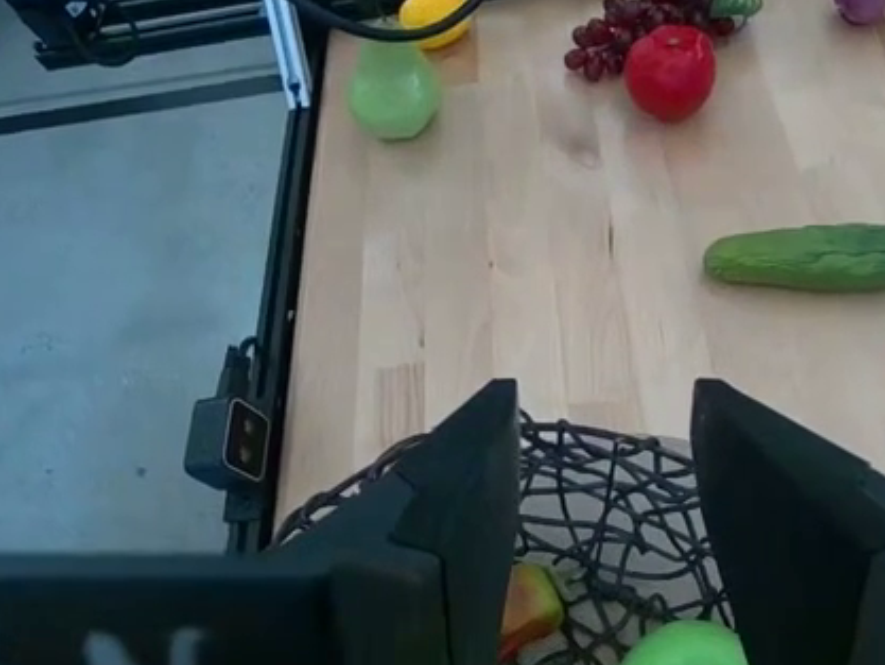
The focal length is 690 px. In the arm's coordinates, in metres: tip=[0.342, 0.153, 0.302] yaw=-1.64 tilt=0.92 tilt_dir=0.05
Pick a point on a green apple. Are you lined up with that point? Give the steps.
Green apple: at (688, 653)
Going straight down, the gripper lands at: (635, 629)
Offset right in the picture ≈ 0.024 m
Offset up in the picture ≈ -0.017 m
Picture right, in the arm's axes = (cos(yaw), sin(yaw)) = (cos(-1.64), sin(-1.64)) = (-0.069, -0.998)
Picture up, in the arm's axes = (-sin(yaw), cos(yaw)) = (0.998, -0.069)
Move = offset right × picture right + offset up × picture up = 0.024 × (-0.069, -0.998) + (-0.017) × (0.998, -0.069) = (-0.019, -0.023) m
Target = tip + move = (0.342, 0.153) + (-0.019, -0.023) = (0.323, 0.130) m
Length of the move = √((-0.019)² + (-0.023)²) = 0.030 m
Lined up (within 0.02 m)? 0.030 ≥ 0.02, so no
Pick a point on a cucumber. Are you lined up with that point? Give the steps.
Cucumber: at (820, 258)
Going straight down, the gripper lands at: (635, 629)
Offset right in the picture ≈ 0.134 m
Offset up in the picture ≈ 0.208 m
Picture right, in the arm's axes = (cos(yaw), sin(yaw)) = (cos(-1.64), sin(-1.64)) = (-0.069, -0.998)
Picture up, in the arm's axes = (-sin(yaw), cos(yaw)) = (0.998, -0.069)
Move = offset right × picture right + offset up × picture up = 0.134 × (-0.069, -0.998) + 0.208 × (0.998, -0.069) = (0.198, -0.148) m
Target = tip + move = (0.342, 0.153) + (0.198, -0.148) = (0.540, 0.005) m
Length of the move = √(0.198² + (-0.148)²) = 0.247 m
Lined up (within 0.02 m)? 0.247 ≥ 0.02, so no
